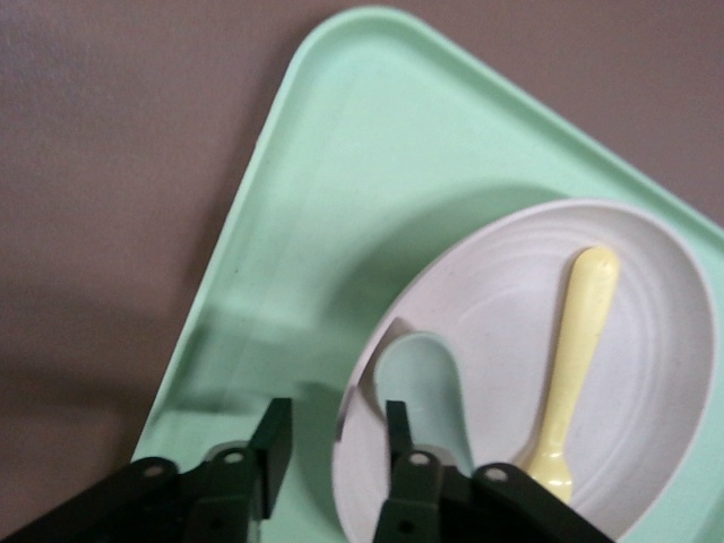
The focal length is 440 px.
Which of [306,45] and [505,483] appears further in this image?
[306,45]

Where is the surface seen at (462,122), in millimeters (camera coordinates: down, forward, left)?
(-59, 168, -37)

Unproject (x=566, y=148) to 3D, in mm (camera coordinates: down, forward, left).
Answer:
(-54, 185, -85)

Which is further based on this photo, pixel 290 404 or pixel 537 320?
pixel 537 320

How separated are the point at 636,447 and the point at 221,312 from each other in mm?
218

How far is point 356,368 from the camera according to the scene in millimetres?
147

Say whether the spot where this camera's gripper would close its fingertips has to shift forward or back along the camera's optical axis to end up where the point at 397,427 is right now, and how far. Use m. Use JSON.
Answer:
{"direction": "back", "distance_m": 0.023}

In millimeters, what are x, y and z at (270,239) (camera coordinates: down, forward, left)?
(-13, 156, 34)

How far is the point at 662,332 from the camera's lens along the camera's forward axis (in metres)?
0.209

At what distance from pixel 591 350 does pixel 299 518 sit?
0.149 meters

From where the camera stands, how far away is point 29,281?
14.0 cm

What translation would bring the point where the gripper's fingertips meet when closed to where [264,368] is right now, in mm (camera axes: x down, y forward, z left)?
(-27, 3, 28)

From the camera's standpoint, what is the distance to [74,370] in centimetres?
15.0

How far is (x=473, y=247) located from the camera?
17.0 centimetres

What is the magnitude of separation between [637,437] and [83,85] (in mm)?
283

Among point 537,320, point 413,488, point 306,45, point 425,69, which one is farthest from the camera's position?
point 537,320

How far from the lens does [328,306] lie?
170 millimetres

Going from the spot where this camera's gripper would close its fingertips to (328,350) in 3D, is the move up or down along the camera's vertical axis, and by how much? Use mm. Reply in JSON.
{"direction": "up", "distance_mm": 33}

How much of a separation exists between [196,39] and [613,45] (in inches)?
6.60

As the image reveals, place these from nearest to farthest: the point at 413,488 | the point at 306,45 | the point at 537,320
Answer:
the point at 413,488, the point at 306,45, the point at 537,320

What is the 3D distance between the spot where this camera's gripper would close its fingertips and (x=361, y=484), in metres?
0.021

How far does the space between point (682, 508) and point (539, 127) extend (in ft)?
0.879

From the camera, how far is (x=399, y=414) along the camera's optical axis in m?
0.149

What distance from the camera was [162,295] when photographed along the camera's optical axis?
15.3cm

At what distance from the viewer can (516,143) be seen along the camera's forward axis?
178mm

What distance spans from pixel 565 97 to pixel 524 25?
0.113 feet
